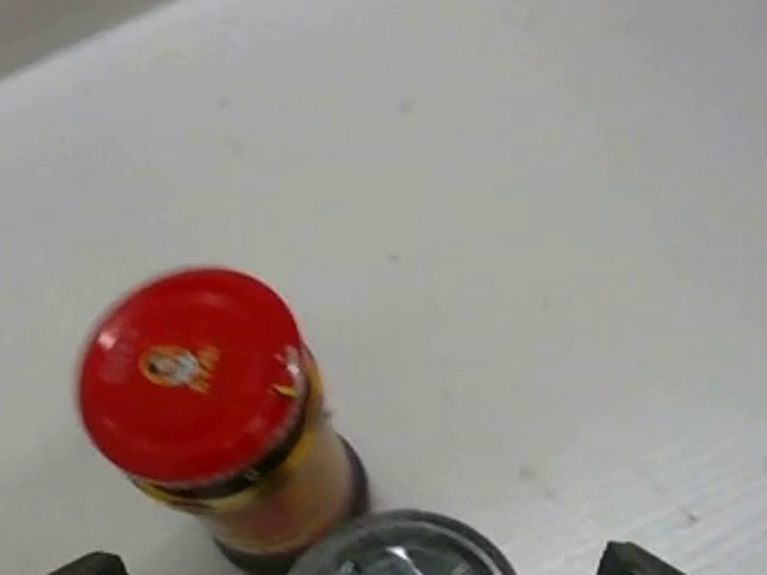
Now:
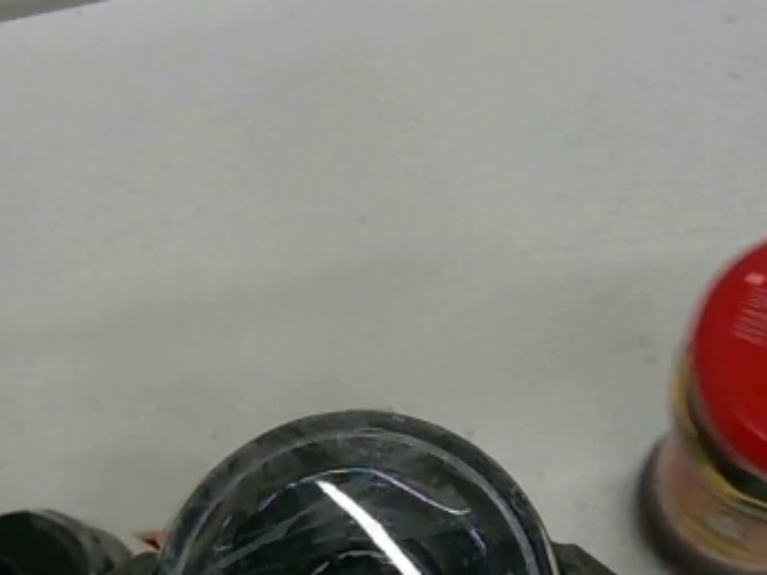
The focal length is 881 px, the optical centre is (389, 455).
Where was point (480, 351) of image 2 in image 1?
[74, 442]
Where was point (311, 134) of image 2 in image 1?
out of view
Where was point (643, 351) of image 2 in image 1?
hidden
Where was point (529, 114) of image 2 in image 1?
[73, 230]
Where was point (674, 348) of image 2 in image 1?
hidden
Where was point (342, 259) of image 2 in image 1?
out of view
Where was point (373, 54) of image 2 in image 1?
out of view
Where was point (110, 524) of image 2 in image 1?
out of view
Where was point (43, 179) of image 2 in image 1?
out of view
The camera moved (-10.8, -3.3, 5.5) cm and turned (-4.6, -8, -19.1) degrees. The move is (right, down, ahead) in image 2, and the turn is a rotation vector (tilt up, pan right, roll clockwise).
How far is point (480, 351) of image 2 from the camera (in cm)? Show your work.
Same point in image 1: (74, 442)
Lens distortion: small
Without the rotation = (74, 442) rotated by (4.6, 8, 19.1) degrees = (235, 294)
Shift in x = 235 - 480 = -245 px
Pixels from centre = 235 - 389 = -154 px
Depth = (focal length · move right - pixels from centre · move ahead) / shift = (881 · (-10.8) - (-154) · 5.5) / (-245) = (-9514.8 - (-847)) / (-245) = -8667.8 / (-245) = 35.4 cm
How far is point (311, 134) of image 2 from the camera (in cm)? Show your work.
Same point in image 1: out of view, so can't triangulate
Depth by eye ≈ 40.0 cm
